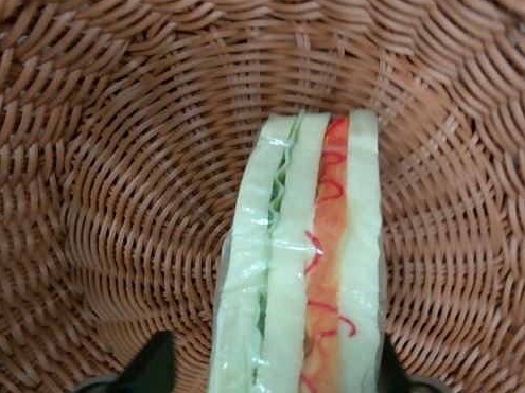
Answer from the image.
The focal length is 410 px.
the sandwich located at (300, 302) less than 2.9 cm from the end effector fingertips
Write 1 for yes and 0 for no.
0
